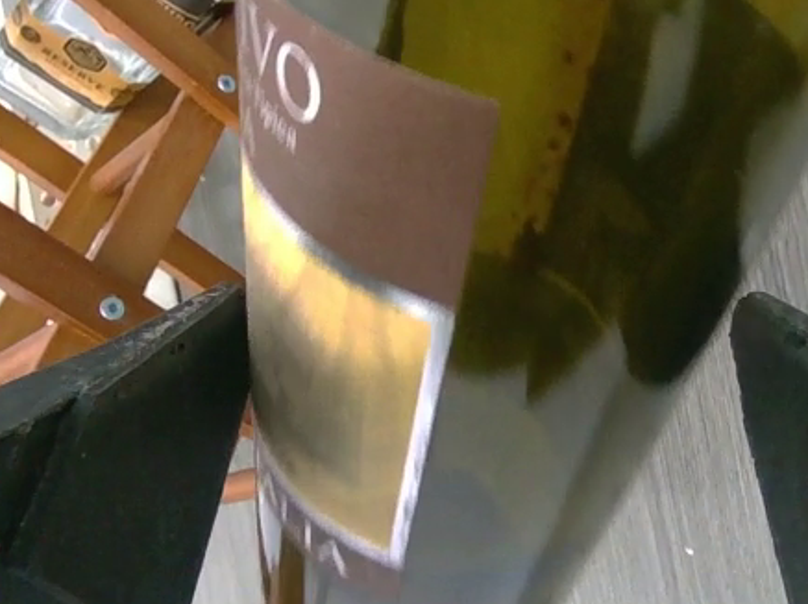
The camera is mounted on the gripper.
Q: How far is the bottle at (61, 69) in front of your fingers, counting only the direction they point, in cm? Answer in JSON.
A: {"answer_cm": 20.6}
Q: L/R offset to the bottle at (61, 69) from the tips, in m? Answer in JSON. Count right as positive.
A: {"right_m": -0.204}
